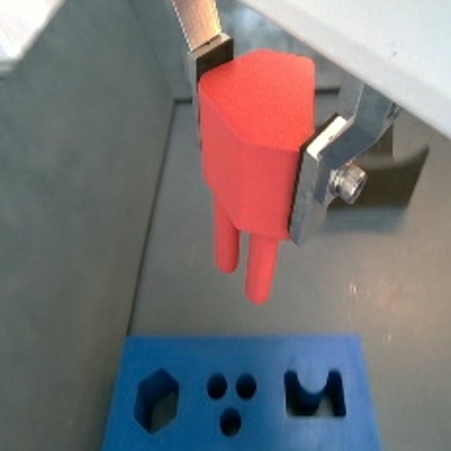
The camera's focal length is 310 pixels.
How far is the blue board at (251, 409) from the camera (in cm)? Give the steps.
Actual size: about 22.7 cm
Edges: (111, 409), (372, 409)
Apparent size = 372 - 111 = 261 px
Distance from the camera = focal length * actual size / apparent size = 310 * 22.7 / 261 = 27.0 cm
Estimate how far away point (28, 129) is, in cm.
34.6
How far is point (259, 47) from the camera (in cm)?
56.7
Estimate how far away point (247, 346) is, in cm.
29.1
